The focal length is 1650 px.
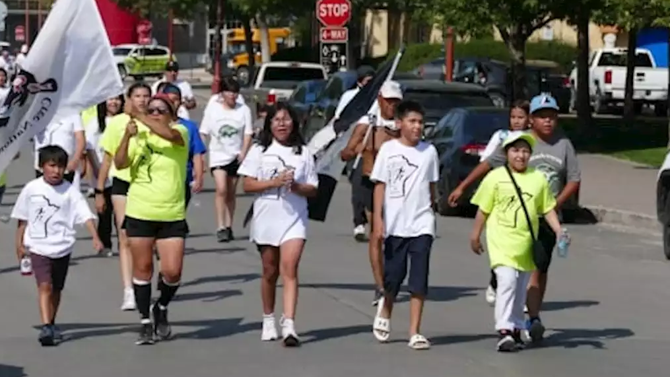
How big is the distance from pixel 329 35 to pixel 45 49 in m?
25.1

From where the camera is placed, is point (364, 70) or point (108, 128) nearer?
point (108, 128)

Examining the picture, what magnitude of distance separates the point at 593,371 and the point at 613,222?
37.1 feet

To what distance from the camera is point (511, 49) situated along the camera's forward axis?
116ft

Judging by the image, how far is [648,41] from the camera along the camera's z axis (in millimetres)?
53608

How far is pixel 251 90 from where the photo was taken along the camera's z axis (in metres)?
41.5

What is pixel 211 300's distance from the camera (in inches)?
539

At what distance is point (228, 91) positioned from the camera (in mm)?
18329

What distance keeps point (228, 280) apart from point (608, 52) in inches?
1361

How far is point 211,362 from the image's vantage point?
10.5 meters

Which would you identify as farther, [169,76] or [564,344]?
[169,76]

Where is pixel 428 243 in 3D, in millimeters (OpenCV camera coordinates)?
(619, 369, 10960)

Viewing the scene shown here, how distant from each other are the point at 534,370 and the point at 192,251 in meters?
7.52

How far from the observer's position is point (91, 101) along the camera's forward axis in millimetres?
12405

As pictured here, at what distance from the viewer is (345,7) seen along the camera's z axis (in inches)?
1447

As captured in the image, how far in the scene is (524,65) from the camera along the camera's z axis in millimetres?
36183

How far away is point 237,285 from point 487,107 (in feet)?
31.5

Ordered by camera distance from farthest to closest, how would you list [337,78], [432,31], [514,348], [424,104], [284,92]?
[432,31]
[284,92]
[337,78]
[424,104]
[514,348]

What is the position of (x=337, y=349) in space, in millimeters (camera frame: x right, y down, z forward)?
(18, 1082, 11084)

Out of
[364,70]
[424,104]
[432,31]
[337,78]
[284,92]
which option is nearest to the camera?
[364,70]

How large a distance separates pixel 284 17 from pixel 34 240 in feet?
167

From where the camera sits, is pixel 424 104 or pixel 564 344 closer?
pixel 564 344

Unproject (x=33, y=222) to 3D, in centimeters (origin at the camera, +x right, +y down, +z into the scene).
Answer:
(-205, 23, 1125)
